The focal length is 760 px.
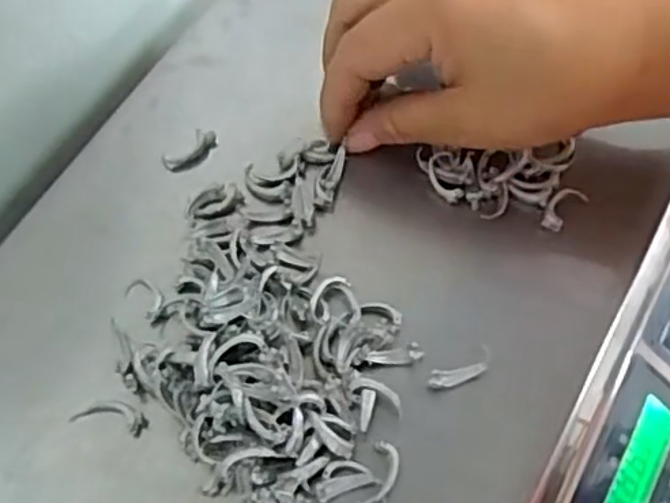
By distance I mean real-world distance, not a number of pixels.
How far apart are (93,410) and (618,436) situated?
0.196 metres

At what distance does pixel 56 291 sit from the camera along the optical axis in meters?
0.294

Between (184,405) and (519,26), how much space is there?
16.7 cm

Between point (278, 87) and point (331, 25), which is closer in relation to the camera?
point (331, 25)

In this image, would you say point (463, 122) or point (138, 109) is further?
point (138, 109)

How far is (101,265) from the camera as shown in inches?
11.63

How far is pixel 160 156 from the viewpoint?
1.043ft

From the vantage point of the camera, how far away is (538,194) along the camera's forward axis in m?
0.299

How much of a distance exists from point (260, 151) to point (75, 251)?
8.4 centimetres

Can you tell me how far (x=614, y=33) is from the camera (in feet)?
0.811

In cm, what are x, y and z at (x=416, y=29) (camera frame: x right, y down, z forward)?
(2.7, -7.4, 25.7)

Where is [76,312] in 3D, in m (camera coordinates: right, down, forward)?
(-0.098, 0.023, 0.289)

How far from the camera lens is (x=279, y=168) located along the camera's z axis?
31.1cm

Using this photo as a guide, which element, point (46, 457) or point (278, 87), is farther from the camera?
point (278, 87)

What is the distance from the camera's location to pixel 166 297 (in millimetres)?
285

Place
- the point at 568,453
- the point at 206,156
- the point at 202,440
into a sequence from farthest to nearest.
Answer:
the point at 206,156, the point at 568,453, the point at 202,440

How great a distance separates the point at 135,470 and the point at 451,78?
173 millimetres

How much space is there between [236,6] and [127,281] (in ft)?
0.473

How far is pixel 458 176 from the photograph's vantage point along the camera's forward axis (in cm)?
30.6

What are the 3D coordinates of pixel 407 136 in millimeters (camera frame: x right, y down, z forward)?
(28, -44, 293)

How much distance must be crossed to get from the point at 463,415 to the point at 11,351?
169 mm

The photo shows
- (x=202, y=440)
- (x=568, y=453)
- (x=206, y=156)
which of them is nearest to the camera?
(x=202, y=440)

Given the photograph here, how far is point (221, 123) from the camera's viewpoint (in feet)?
1.065
